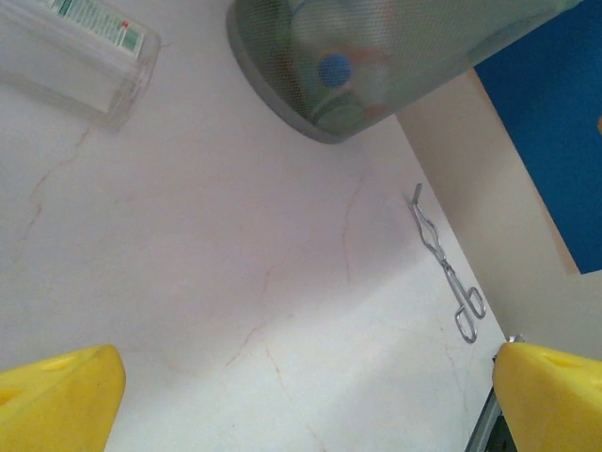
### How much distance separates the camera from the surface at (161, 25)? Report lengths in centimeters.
Close to 33.0 cm.

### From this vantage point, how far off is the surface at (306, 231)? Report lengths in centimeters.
Its depth is about 35.8 cm.

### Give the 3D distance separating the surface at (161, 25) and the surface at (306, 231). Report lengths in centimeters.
That's roughly 22.8 cm.

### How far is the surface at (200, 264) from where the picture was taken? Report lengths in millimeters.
About 266 mm.

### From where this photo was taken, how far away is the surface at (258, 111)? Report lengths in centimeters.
Roughly 37.9 cm.

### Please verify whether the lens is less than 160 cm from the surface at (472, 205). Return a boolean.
true

